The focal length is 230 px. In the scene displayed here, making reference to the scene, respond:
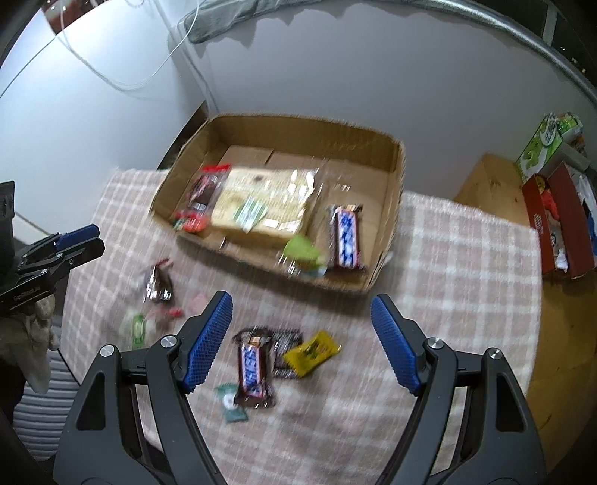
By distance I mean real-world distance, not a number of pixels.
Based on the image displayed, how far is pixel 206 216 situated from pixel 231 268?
2.61 inches

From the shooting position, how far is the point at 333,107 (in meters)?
0.609

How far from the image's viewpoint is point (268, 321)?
22.5cm

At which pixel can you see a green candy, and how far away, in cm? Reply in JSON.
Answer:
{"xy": [302, 250], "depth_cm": 20.5}

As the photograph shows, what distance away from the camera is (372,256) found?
8.87 inches

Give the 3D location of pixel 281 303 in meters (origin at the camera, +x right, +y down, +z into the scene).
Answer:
(-0.018, 0.070, 0.230)

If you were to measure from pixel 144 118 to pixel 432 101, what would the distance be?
78.5 cm

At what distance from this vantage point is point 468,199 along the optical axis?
662 mm

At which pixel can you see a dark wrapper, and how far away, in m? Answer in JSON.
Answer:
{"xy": [283, 348], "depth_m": 0.203}

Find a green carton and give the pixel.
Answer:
(541, 146)

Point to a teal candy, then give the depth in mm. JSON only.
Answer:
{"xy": [231, 405], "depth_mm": 185}

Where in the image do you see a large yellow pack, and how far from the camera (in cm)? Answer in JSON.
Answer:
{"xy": [261, 202], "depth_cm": 23.4}

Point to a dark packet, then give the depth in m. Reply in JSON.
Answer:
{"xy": [159, 284], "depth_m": 0.238}

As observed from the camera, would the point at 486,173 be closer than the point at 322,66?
No

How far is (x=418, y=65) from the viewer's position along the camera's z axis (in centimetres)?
39.2

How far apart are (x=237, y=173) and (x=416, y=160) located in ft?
2.246

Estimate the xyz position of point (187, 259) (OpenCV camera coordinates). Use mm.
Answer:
(-144, 30, 269)

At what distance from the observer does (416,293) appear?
0.687 feet

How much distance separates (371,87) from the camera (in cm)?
50.7

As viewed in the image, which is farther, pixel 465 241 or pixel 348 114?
pixel 348 114

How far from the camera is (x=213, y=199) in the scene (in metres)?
0.251

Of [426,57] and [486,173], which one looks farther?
[486,173]

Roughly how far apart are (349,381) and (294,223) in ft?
0.538
